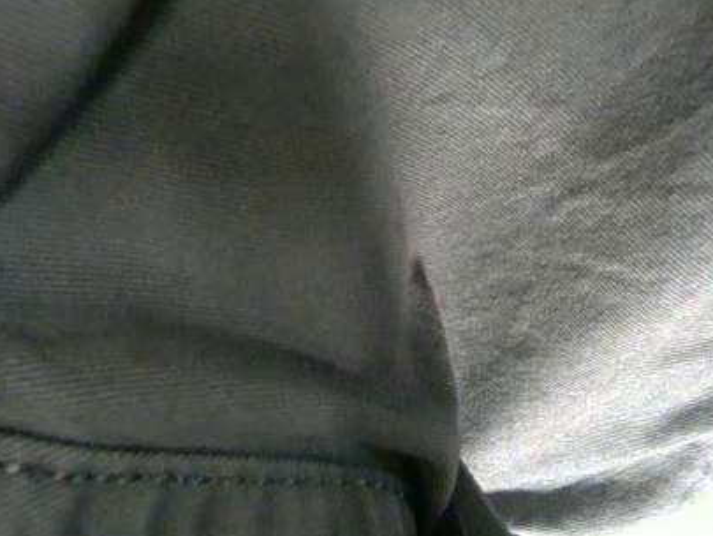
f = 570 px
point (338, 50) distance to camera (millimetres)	62
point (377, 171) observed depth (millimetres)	71
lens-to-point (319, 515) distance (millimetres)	70
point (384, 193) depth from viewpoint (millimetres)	73
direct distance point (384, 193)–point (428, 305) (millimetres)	18
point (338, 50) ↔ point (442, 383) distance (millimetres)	47
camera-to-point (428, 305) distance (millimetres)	81
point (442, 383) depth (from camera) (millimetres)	82
